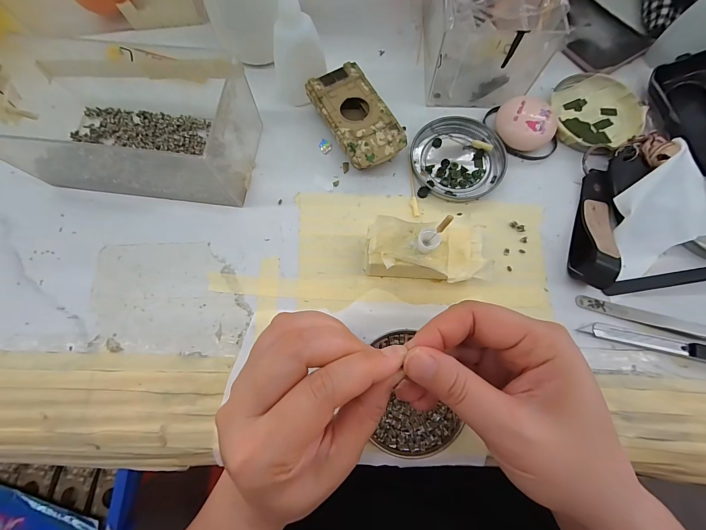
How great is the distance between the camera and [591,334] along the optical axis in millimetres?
226

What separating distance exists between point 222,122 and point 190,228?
9.4 centimetres

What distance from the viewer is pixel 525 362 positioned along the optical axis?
146 millimetres

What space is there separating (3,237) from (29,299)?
0.205 ft

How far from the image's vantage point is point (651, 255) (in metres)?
0.242

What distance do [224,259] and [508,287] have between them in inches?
8.88

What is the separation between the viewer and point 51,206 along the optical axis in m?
0.266

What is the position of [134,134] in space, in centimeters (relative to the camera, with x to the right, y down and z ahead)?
(-19.4, -11.6, 27.5)

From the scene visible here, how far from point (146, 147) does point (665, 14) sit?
48.9cm

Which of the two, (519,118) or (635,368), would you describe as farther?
(519,118)

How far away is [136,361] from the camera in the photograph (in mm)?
228

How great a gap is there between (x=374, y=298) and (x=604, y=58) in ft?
1.041

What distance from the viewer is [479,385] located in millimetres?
143

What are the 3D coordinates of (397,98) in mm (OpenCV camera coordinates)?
(43, -159, 296)

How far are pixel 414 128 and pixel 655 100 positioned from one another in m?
0.215

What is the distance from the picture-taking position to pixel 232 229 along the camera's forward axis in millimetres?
258

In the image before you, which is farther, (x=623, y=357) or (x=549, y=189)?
(x=549, y=189)

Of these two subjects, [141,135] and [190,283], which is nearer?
[190,283]

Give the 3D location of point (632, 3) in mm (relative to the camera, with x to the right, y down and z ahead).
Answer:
(292, -273, 324)

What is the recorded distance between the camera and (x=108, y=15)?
31.4 centimetres

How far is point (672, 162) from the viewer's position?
0.236 m
